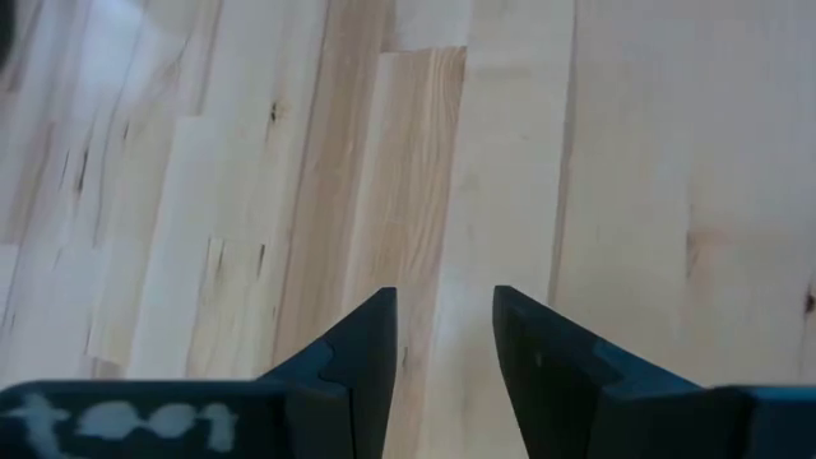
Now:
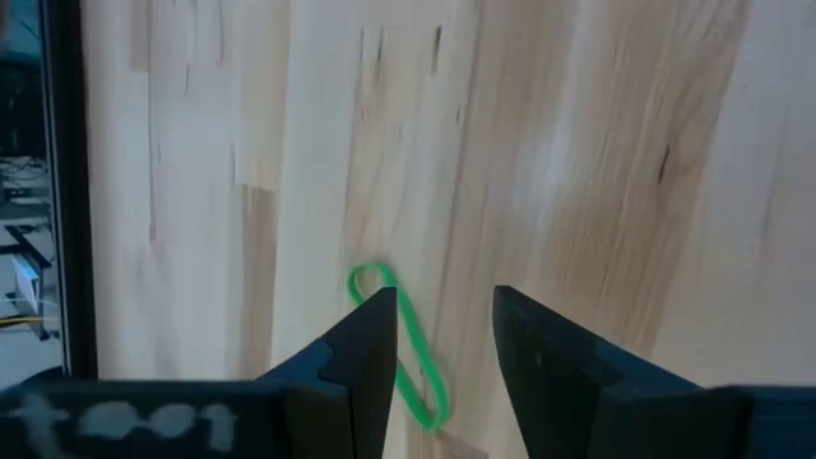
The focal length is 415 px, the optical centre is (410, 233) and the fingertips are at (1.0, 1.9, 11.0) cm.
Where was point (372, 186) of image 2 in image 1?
[210, 360]
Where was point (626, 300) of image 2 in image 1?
out of view
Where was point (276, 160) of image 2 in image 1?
[128, 335]
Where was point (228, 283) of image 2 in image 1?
out of view
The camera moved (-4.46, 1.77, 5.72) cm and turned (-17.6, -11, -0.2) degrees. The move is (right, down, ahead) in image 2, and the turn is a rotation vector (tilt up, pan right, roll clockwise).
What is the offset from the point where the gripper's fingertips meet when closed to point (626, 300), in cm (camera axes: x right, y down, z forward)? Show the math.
Same point in image 1: out of view, so can't triangulate
Depth by eye ≈ 13.3 cm
Right of the camera = (x - centre x) · depth / focal length = (626 - 410) · 13.3 / 415 = 6.9 cm
Down from the camera = (y - centre y) · depth / focal length = (300 - 233) · 13.3 / 415 = 2.1 cm
Offset = (right, down, depth) - fingertips = (6.9, 2.1, 13.3) - (1.0, 1.9, 11.0) = (5.9, 0.2, 2.3) cm
Is that point where the fingertips would close? no
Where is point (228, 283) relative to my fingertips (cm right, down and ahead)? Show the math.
Same point in image 1: out of view, so can't triangulate
Depth by eye ≈ 24.8 cm
Right of the camera = (x - centre x) · depth / focal length = (228 - 410) · 24.8 / 415 = -10.9 cm
Down from the camera = (y - centre y) · depth / focal length = (283 - 233) · 24.8 / 415 = 3.0 cm
Offset = (right, down, depth) - fingertips = (-10.9, 3.0, 24.8) - (1.0, 1.9, 11.0) = (-11.9, 1.1, 13.8) cm
Is that point where the fingertips would close? no
